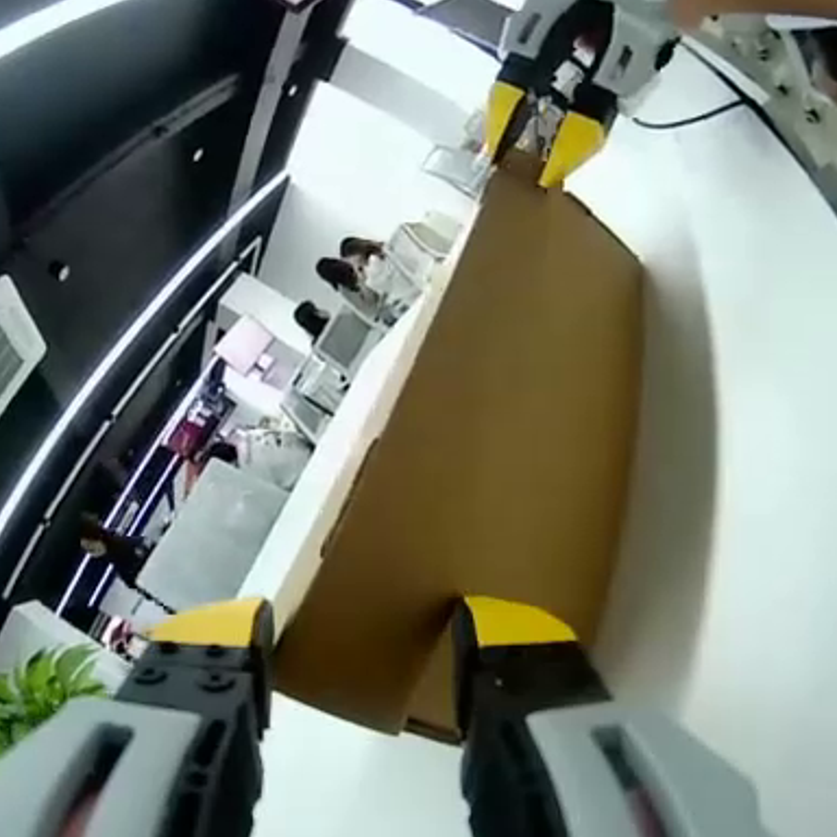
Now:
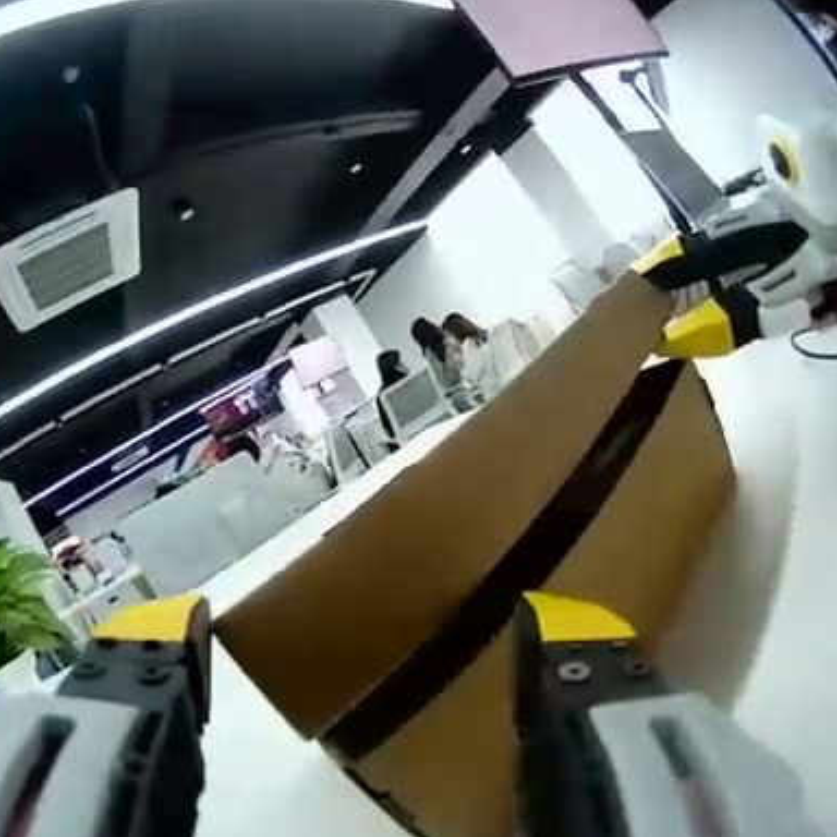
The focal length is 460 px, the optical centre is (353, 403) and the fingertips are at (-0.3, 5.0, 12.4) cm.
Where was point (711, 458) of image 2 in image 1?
[616, 264]
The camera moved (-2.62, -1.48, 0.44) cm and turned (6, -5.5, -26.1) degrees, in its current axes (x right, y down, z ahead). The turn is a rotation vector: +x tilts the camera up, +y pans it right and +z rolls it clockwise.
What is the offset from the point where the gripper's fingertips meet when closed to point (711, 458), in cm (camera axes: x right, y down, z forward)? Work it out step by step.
Same point in image 1: (616, 264)
Lens distortion: too large to triangulate
Depth ≈ 22.2 cm
Right of the camera ≈ 22.4 cm
Down from the camera ≈ 3.4 cm
From the fingertips = (right, down, depth) - fingertips = (22.4, 3.4, 22.2) - (-0.3, 5.0, 12.4) = (22.7, -1.6, 9.8) cm
Would the fingertips close on that exact spot? no
